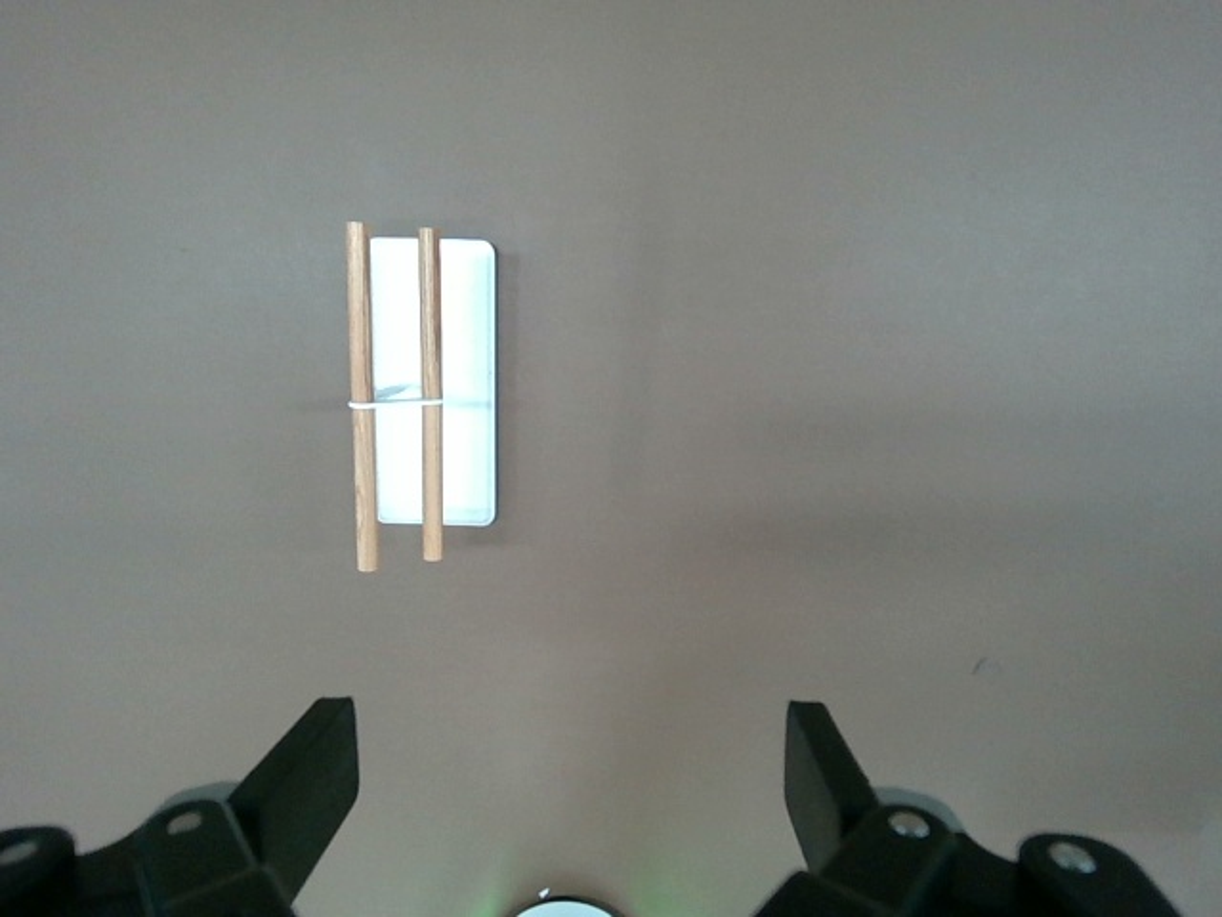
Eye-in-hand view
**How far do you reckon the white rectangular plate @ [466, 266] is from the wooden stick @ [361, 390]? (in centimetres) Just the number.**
13.8

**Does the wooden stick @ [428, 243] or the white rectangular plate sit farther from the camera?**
white rectangular plate

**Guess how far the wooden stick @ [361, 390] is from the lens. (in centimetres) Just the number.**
55.2

